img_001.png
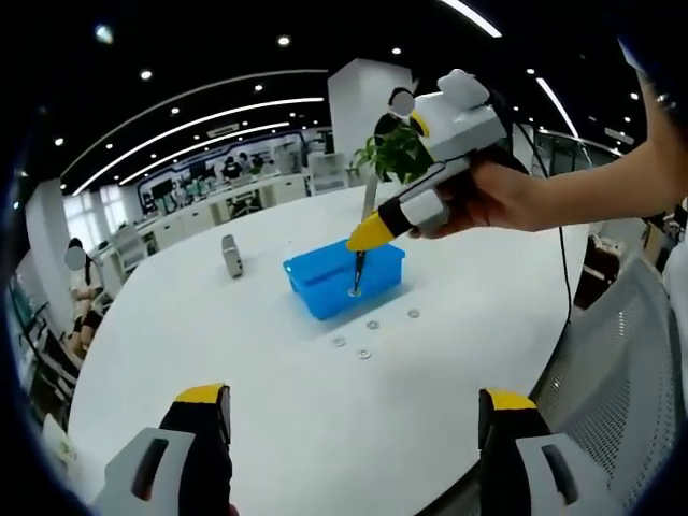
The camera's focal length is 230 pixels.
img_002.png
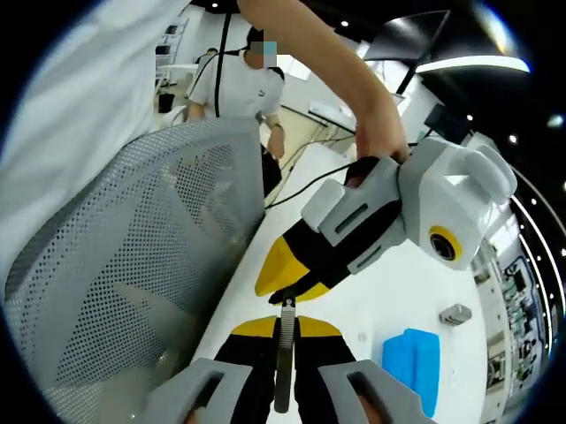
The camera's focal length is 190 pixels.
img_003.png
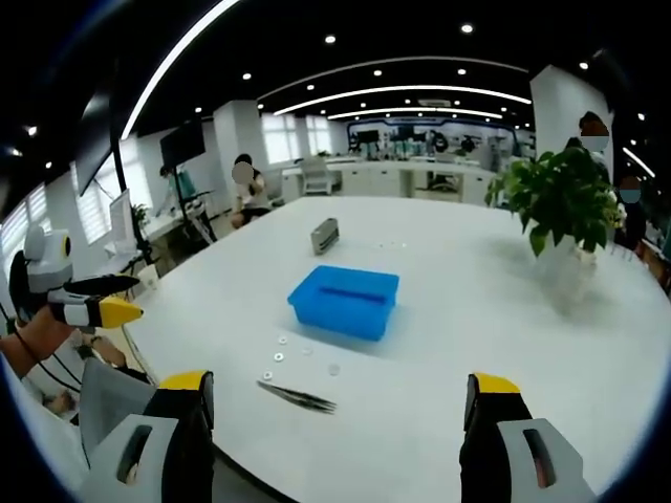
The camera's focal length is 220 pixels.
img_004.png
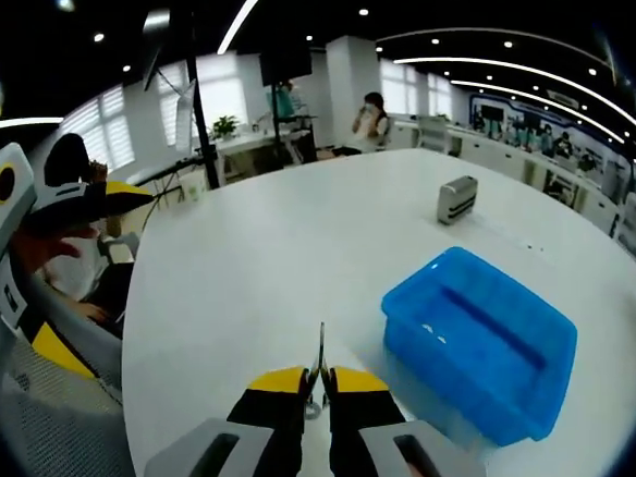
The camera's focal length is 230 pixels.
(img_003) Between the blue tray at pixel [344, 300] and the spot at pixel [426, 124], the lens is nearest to the blue tray at pixel [344, 300].
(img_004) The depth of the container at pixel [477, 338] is sixteen centimetres.
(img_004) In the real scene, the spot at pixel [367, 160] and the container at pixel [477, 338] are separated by sixty-nine centimetres, point to point.
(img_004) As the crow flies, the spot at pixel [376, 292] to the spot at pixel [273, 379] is eighteen centimetres.
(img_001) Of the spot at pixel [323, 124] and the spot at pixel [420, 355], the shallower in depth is the spot at pixel [420, 355].
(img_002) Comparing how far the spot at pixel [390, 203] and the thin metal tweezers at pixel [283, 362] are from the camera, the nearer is the thin metal tweezers at pixel [283, 362].
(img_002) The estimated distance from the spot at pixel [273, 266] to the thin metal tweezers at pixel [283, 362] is six centimetres.
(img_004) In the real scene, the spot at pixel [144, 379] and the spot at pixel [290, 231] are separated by twenty-nine centimetres, point to point.
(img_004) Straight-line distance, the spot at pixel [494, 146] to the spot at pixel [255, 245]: two hundred sixty-two centimetres.
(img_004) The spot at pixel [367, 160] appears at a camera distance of seventy-five centimetres.
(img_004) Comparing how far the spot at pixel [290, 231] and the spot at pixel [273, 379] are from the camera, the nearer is the spot at pixel [273, 379].
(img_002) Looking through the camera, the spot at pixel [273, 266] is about twelve centimetres away.
